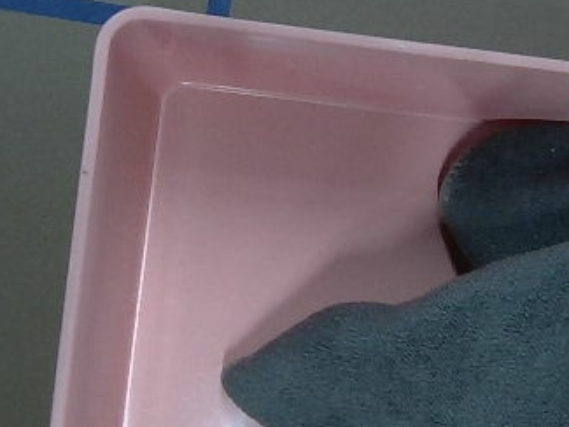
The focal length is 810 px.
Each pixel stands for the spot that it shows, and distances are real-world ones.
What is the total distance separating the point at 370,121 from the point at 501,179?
0.06 m

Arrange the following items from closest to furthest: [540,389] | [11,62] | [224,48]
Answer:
[224,48], [540,389], [11,62]

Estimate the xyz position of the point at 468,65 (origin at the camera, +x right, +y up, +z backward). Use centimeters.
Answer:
(6.2, 5.0, -27.1)

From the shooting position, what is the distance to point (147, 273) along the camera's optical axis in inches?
14.07

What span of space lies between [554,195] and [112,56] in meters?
0.19

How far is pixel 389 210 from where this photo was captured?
36.3 cm

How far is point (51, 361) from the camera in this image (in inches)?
14.08

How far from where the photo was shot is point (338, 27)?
14.16 inches

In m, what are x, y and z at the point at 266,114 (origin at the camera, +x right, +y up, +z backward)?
(-0.008, 0.044, -0.357)

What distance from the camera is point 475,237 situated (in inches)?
13.88

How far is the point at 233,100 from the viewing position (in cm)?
35.6

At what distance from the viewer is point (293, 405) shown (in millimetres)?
336

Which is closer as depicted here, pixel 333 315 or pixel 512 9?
pixel 333 315

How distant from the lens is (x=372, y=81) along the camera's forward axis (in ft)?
1.02

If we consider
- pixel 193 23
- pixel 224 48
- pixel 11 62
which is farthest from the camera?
pixel 11 62

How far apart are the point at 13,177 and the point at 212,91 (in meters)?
0.09

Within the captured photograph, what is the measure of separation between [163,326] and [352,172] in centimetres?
10.8

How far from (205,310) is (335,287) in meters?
0.06

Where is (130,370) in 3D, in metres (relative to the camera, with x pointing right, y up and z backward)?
(-0.067, -0.068, -0.358)

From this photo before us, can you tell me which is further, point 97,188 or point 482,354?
point 482,354

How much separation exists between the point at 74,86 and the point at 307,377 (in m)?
0.16

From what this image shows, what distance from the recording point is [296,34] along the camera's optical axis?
0.26 meters

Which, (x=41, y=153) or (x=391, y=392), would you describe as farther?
(x=41, y=153)
